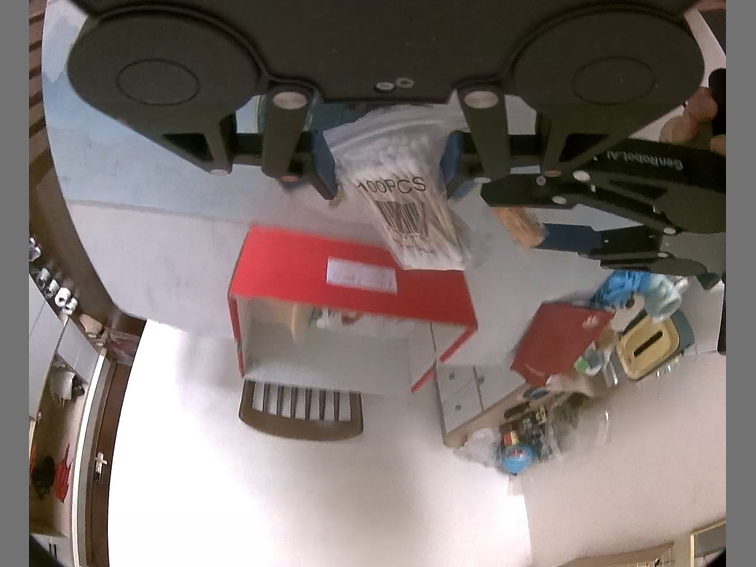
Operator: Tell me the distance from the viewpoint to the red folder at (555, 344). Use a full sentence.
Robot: Measured from the camera, the red folder at (555, 344) is 56.9 centimetres away.
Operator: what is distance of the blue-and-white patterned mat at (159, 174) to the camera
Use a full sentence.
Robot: The camera sees the blue-and-white patterned mat at (159, 174) at a depth of 29.4 centimetres.
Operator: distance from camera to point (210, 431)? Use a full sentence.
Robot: The distance from the camera to point (210, 431) comes out to 92.7 centimetres.
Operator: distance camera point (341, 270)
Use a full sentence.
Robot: From the lens, point (341, 270) is about 35.4 centimetres away.
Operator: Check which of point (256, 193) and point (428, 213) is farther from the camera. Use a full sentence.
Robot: Comparing point (428, 213) and point (256, 193), the more distant object is point (256, 193).
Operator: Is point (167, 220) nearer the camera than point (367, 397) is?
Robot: Yep
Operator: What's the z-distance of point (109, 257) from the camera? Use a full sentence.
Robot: The estimated depth of point (109, 257) from the camera is 37.2 centimetres.
